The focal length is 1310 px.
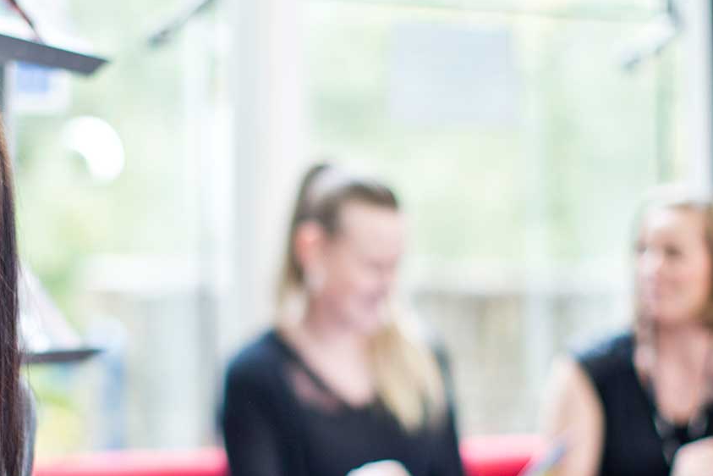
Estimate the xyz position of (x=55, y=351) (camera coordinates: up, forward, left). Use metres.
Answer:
(-0.16, 1.79, 0.42)

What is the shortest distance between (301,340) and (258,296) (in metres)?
0.70

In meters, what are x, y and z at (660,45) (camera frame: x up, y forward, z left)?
(0.46, 3.20, -0.72)

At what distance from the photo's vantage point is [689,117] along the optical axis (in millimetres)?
2771

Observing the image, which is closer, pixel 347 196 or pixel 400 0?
pixel 347 196

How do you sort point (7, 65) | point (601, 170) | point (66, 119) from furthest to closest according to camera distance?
1. point (601, 170)
2. point (66, 119)
3. point (7, 65)

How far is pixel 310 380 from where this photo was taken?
94.1 inches

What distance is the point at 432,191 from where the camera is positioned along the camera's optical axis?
11.3ft

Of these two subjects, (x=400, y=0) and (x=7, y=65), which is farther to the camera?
(x=400, y=0)

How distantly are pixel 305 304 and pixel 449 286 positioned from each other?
119cm

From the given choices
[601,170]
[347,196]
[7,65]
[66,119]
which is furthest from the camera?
[601,170]

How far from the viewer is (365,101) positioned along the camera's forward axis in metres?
3.34

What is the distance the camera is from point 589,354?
2.65 metres

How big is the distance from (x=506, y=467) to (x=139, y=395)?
1.05 metres

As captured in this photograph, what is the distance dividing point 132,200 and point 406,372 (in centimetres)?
103

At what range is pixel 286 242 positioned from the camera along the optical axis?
2.49 m

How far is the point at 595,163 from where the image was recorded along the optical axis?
3.65 meters

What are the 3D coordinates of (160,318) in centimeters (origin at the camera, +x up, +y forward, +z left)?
(-21, 333, 50)

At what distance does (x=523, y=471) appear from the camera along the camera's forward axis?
2.75 meters

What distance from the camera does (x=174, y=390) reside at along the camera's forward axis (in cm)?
332

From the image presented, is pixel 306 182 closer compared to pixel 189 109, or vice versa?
pixel 306 182

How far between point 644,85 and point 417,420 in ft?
5.13

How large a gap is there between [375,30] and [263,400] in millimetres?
1315
